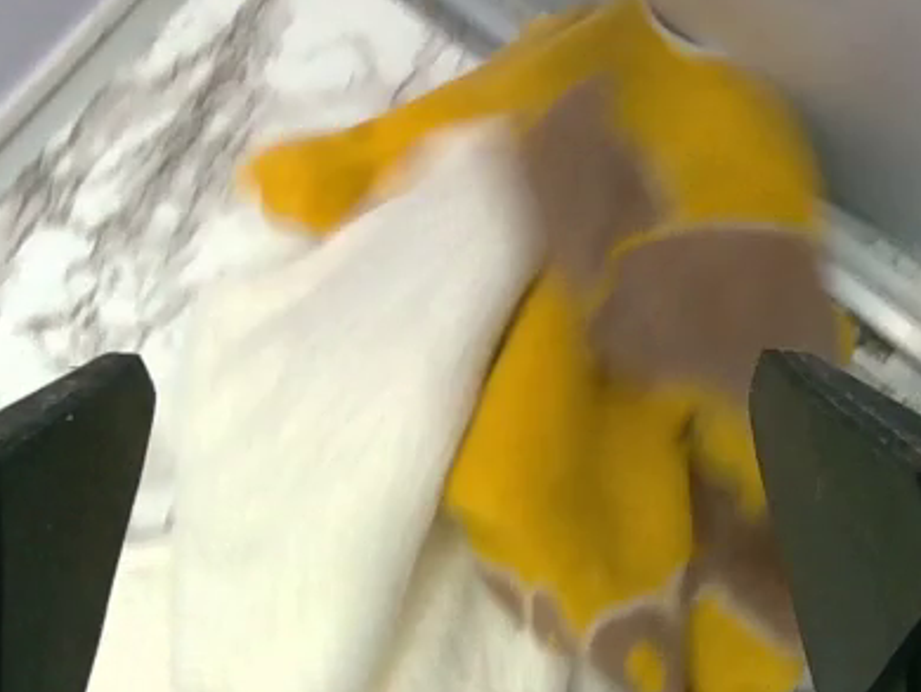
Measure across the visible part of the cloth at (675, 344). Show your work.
True size ≈ 12.3 cm
Edges: (443, 482), (817, 261)
Size in pixels = √((817 − 443)² + (482 − 261)²) = 434 px
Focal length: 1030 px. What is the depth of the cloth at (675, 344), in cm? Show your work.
Depth = focal length × true size ÷ size in pixels = 1030 × 12.3 ÷ 434 = 29.2 cm
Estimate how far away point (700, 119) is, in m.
0.311
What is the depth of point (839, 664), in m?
0.116
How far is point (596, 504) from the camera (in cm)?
28.5
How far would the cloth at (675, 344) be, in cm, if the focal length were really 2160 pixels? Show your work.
Depth = focal length × true size ÷ size in pixels = 2160 × 12.3 ÷ 434 = 61.2 cm
